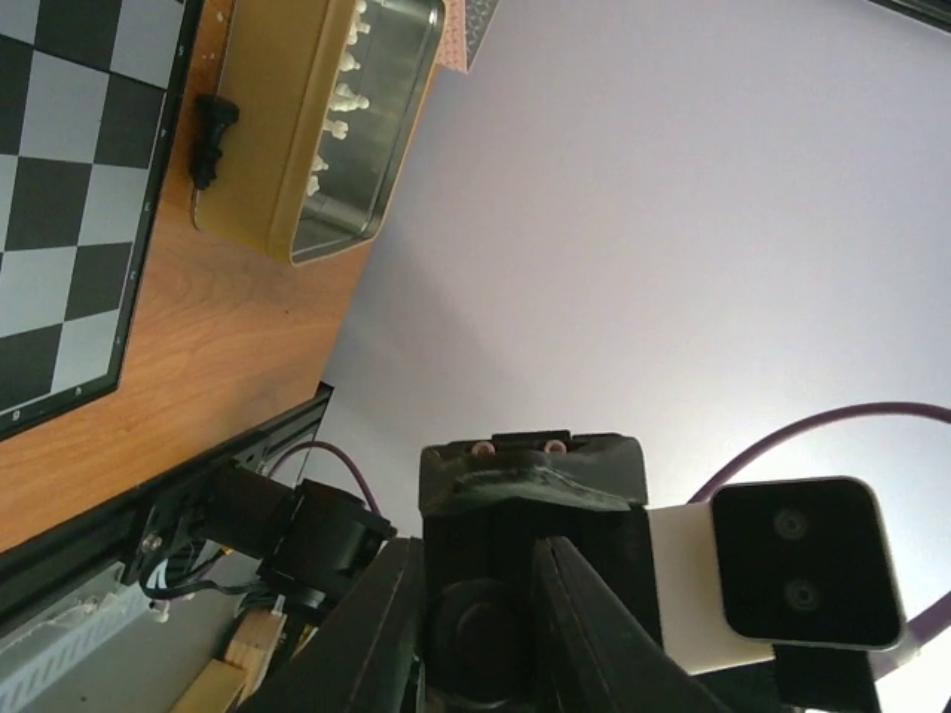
Q: How far must I translate sideways so my jaws align with the board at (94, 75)?
1. right: 13.1 cm
2. left: 13.1 cm
A: 2
Q: Report the distance the board lies ahead of the fingertips along the gripper's heading.
1. 14.4 cm
2. 20.2 cm
A: 1
Q: I want to point straight at the board. In my camera view, up or down?
1. up
2. down
A: 1
